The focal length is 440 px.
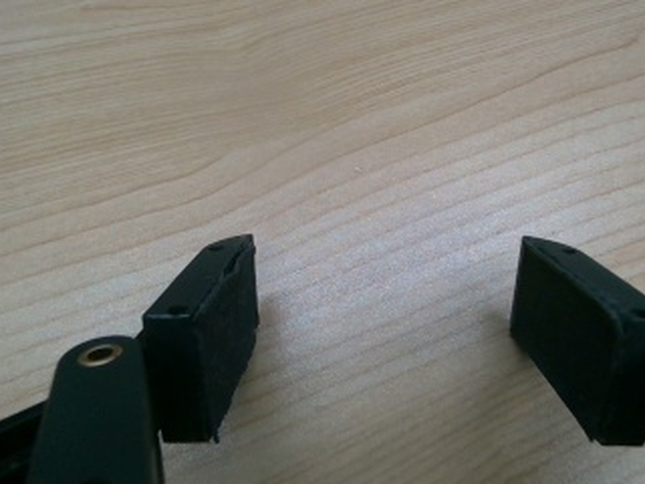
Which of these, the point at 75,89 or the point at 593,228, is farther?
the point at 75,89

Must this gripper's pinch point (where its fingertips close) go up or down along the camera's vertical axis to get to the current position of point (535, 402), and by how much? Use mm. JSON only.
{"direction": "down", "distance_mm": 28}

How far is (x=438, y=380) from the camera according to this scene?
0.323ft

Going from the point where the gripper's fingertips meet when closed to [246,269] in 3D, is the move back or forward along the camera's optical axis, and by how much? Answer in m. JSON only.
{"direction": "back", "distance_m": 0.028}

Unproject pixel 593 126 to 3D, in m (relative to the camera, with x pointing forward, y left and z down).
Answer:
(0.135, -0.087, -0.037)

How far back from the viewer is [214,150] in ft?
0.445

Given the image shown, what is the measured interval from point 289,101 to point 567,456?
0.124m

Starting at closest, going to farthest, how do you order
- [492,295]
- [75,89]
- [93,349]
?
1. [93,349]
2. [492,295]
3. [75,89]

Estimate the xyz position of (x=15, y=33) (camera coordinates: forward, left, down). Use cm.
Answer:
(16.8, 11.5, -7.8)

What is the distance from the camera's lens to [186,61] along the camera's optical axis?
0.157 m

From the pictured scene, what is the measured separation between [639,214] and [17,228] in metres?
0.173

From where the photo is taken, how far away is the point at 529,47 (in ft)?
0.509

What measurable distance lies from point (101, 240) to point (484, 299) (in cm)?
10.2

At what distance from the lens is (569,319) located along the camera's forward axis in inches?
2.84

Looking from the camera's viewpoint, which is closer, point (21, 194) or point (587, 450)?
point (587, 450)

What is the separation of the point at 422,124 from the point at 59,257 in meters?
0.111

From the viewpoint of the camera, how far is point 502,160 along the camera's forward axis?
12.9 centimetres

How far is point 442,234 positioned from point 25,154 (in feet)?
0.419

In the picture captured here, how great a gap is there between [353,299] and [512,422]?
0.045 meters

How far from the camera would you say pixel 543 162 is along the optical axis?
128 mm

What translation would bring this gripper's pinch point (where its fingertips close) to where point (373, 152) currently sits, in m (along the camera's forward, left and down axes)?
(0.020, -0.001, -0.035)

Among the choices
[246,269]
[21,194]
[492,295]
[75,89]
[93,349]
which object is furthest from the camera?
[75,89]

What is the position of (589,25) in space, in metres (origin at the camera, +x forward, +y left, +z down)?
(0.159, -0.100, -0.082)

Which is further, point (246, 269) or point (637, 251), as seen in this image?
point (637, 251)

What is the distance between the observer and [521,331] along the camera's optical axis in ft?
0.310

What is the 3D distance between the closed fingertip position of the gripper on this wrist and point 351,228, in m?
0.015

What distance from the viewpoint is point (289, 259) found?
116 millimetres
